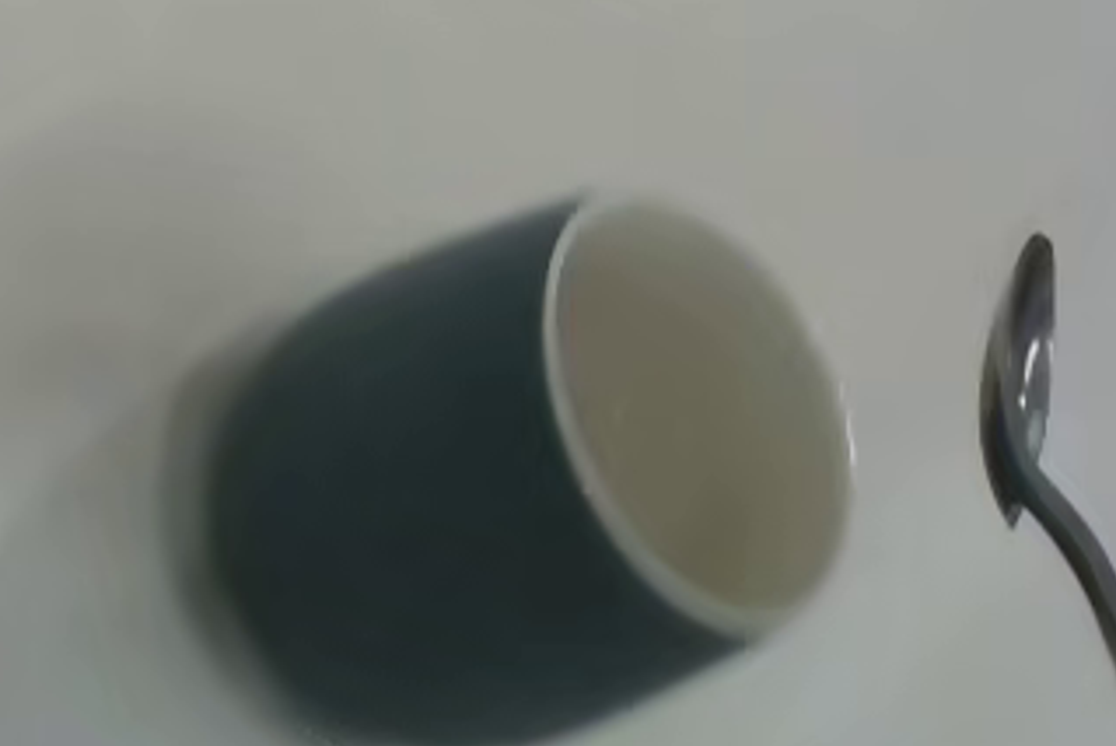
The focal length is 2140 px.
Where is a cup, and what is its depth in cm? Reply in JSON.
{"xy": [533, 478], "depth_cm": 33.5}
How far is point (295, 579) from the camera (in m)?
0.375
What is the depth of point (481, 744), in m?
0.396
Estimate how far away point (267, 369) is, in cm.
39.0
